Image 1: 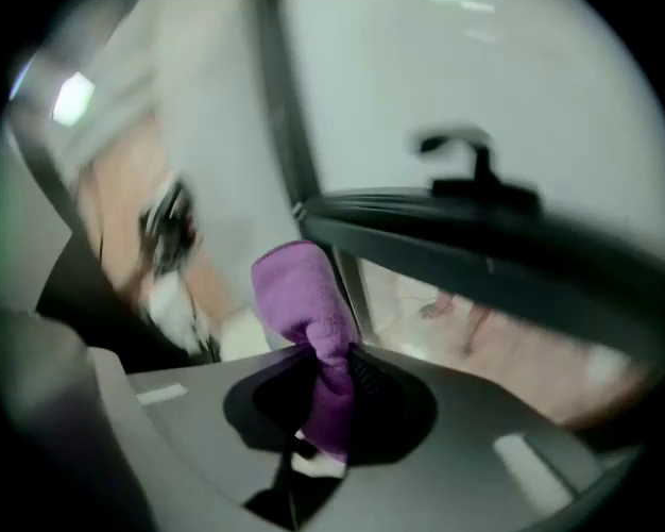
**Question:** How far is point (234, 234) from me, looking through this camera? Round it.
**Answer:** It's about 18 inches away.

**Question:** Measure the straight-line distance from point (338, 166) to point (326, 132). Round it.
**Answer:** Roughly 4 inches in a straight line.

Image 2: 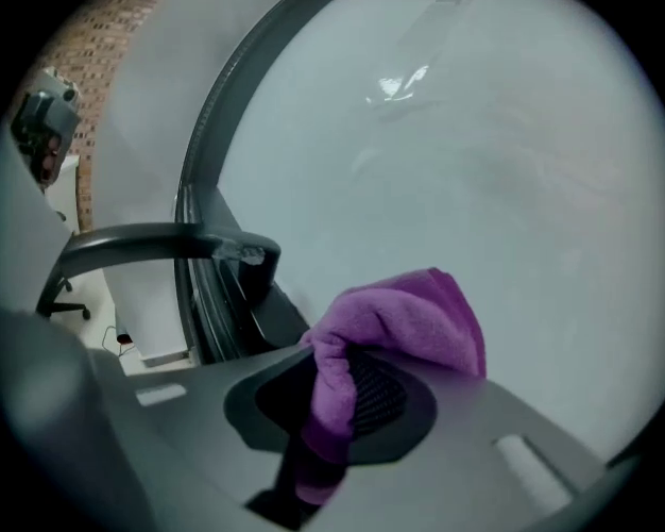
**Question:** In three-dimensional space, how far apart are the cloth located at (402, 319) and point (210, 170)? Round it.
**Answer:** 20 inches

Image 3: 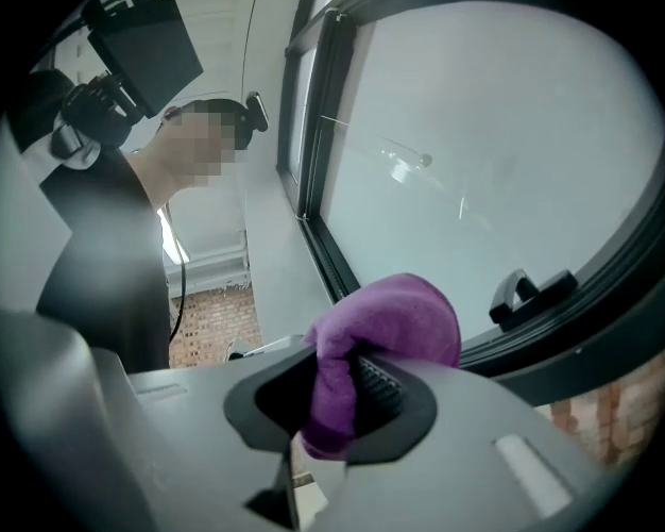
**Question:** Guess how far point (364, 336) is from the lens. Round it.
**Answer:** Somewhere near 3 inches.

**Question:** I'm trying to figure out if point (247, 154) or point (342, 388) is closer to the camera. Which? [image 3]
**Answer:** Pretty sure it's point (342, 388).

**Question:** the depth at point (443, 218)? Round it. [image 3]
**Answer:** Around 11 inches.

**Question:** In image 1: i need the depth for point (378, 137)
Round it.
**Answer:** About 9 inches.

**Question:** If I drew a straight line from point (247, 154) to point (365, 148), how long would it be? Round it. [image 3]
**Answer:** 54 inches

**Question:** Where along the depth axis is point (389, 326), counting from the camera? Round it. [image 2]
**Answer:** Maybe 3 inches.

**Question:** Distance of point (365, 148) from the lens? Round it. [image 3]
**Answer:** 16 inches, roughly.

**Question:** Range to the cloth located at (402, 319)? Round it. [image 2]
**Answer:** Approximately 3 inches.

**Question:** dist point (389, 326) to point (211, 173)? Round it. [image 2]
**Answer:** Straight line: 20 inches.

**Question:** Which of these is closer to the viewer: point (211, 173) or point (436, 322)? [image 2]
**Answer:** I'd say point (436, 322).

